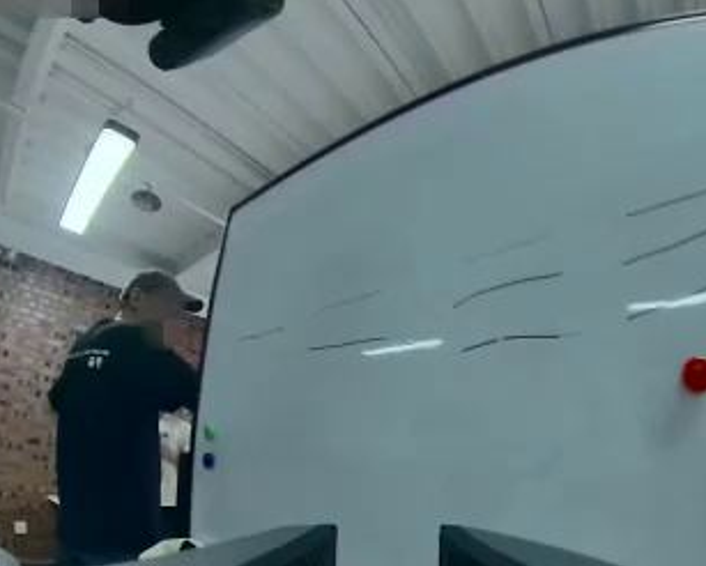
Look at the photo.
Q: Say whether point column 366, row 176 sits closer to the lens than point column 424, row 557 does. Write 1 for yes and 0 for no.
A: 0
Q: how far away is point column 474, row 318 from point column 424, row 314
A: about 6.4 cm
Q: Does the gap between the lens and point column 424, row 314 exceed 70 cm? Write 1 for yes and 0 for no.
A: 0
Q: So is point column 341, row 376 further from the camera than 90 cm, would you say? Write 1 for yes and 0 for no.
A: 0
Q: What is the depth value of point column 474, row 318?
A: about 36.2 cm
Q: point column 686, row 454 vs point column 557, row 201, which is further away
A: point column 557, row 201
Q: Find the real distance, not the image one, between point column 686, row 454 and point column 341, row 376.
A: about 38.4 cm
